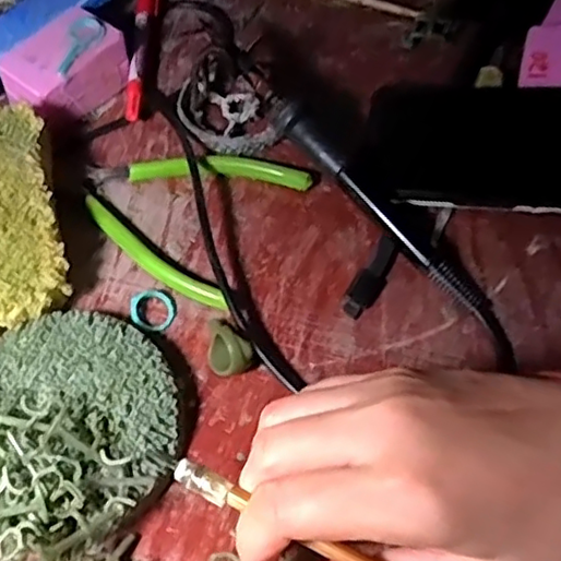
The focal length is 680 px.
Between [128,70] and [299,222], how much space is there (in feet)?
0.491

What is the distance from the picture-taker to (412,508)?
0.696 feet

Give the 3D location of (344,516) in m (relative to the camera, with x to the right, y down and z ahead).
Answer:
(0.019, 0.073, 0.216)

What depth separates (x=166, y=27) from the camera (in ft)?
1.542

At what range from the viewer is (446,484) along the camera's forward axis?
21.4 cm

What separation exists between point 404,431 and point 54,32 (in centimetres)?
31.2

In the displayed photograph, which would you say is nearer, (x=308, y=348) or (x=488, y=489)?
(x=488, y=489)

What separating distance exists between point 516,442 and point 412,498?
0.039 metres

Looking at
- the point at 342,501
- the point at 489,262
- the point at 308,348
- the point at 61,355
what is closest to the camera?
the point at 342,501

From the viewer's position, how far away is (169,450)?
29.6cm

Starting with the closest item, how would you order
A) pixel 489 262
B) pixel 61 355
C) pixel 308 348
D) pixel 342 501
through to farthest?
pixel 342 501 < pixel 61 355 < pixel 308 348 < pixel 489 262

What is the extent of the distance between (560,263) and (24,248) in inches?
10.63

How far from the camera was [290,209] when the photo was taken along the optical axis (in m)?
0.385

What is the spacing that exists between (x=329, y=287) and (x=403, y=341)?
1.78 inches

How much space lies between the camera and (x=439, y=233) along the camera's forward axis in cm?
38.0

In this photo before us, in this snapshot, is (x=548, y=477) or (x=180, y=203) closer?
(x=548, y=477)

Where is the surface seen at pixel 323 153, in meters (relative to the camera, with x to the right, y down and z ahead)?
(0.021, -0.067, 0.369)

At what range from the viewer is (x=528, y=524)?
220 millimetres

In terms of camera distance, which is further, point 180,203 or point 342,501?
point 180,203

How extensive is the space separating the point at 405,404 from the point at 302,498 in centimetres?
4.5

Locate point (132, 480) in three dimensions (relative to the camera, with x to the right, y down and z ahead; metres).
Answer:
(-0.062, 0.084, 0.277)

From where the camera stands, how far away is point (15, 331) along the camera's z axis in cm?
31.1

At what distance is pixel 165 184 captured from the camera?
38.5cm
